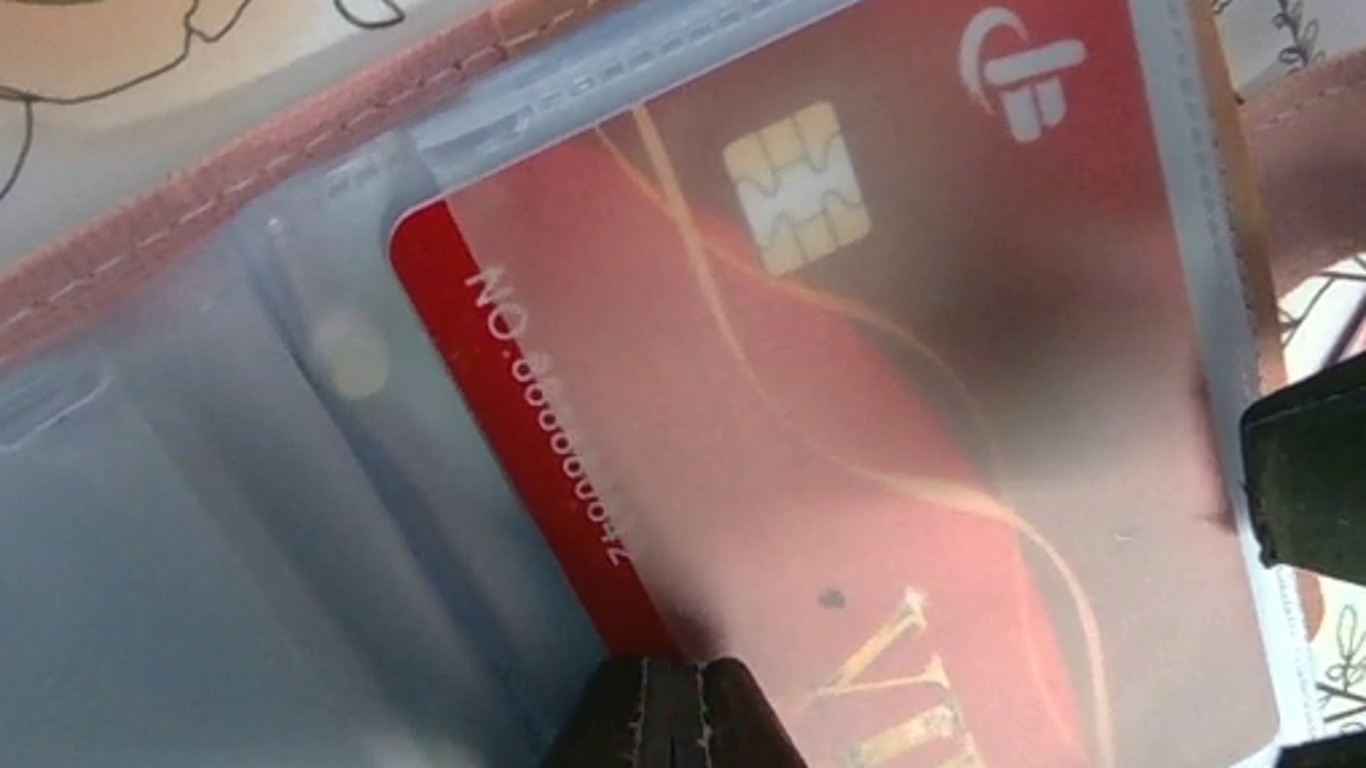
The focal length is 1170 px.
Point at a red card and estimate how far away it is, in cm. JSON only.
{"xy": [811, 318], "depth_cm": 8.5}
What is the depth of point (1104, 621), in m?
0.103
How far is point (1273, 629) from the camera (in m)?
0.109
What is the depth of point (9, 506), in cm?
6.3
